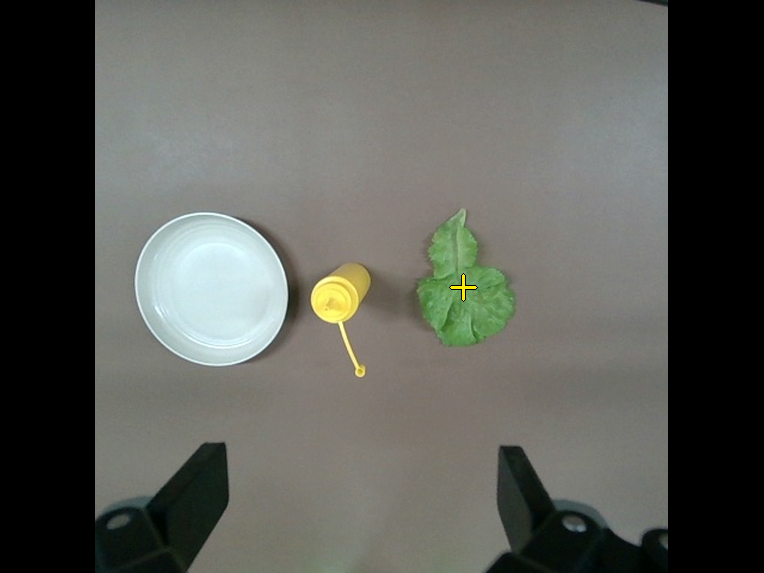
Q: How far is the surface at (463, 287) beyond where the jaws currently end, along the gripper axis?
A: 413 millimeters.
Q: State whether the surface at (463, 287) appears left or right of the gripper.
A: Right.
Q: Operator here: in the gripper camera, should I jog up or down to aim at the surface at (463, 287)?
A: Up.
